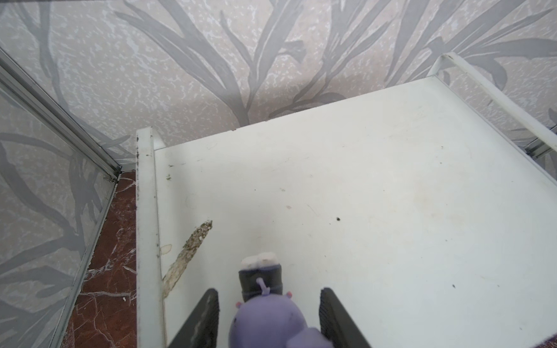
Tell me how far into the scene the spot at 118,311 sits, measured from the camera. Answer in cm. From the viewpoint of this photo, the spot at 118,311 is 40.2cm away.
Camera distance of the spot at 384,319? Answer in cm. The estimated depth of the spot at 384,319 from the camera is 12.3cm.
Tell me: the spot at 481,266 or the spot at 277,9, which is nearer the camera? Of the spot at 481,266 and the spot at 277,9, the one in front from the camera's view is the spot at 481,266.
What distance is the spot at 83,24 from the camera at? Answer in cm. Measured from the camera, the spot at 83,24 is 32.4cm away.
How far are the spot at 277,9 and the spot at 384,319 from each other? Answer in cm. The vector from the spot at 277,9 to the spot at 384,319 has a length of 38.6cm.
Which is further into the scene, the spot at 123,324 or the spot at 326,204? Seen from the camera, of the spot at 123,324 and the spot at 326,204 the further one is the spot at 123,324.
